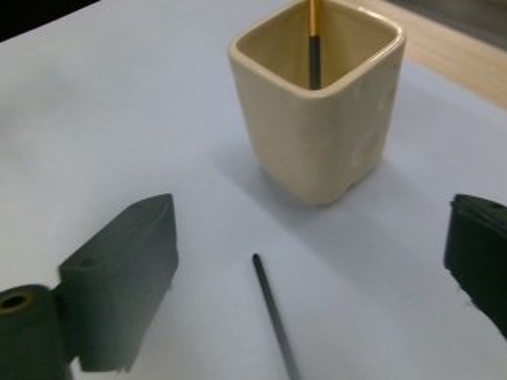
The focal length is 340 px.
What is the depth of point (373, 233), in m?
0.24
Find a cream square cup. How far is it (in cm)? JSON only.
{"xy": [317, 130], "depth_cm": 18.7}
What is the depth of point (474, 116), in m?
0.29
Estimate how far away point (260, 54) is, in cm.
22.0
